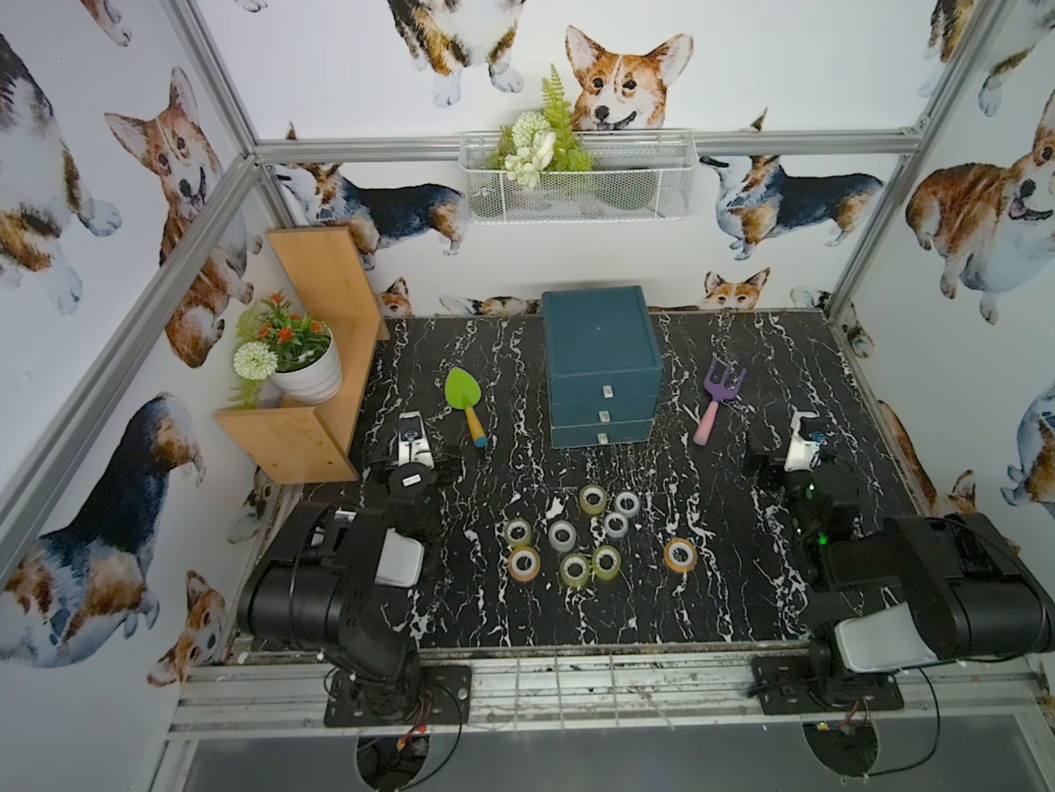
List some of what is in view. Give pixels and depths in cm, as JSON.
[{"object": "green trowel yellow handle", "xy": [462, 391], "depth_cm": 110.0}, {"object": "wooden shelf", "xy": [339, 286], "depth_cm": 107.3}]
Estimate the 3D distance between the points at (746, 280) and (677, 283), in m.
0.161
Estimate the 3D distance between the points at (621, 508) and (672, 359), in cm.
37.4
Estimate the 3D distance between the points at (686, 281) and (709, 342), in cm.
15.3
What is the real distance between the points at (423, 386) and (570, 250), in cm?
42.7
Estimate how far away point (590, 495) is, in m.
0.947
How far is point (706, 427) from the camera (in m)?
1.029
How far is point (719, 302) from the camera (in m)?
1.271
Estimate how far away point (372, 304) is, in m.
1.117
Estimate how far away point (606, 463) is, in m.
0.994
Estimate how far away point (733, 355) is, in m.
1.169
